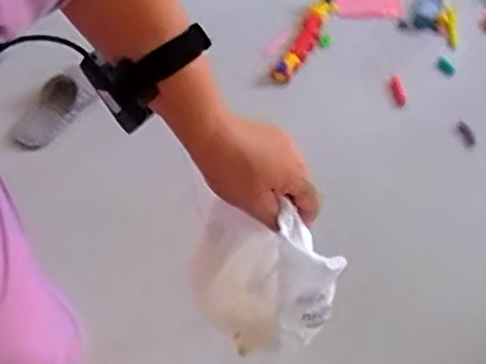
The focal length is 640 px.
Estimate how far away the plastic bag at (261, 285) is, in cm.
57.2
